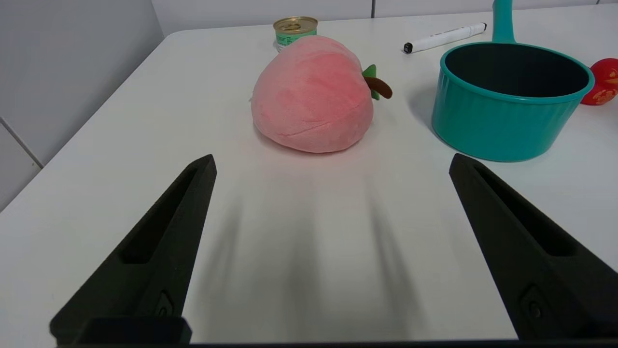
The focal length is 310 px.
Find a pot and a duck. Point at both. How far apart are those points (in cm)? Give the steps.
Pot: pixel (512, 102), depth ≈ 22.2 cm
Duck: pixel (602, 81), depth ≈ 30.1 cm
Offset in the image plane ≈ 14.5 cm
Depth offset = 30.1 − 22.2 = 7.9 cm
Straight-line distance = √(offset in the image plane² + depth offset²) = √(14.5² + 7.9²) = 16.5 cm
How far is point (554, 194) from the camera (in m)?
0.232
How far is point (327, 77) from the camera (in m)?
0.233
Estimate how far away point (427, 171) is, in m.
0.258
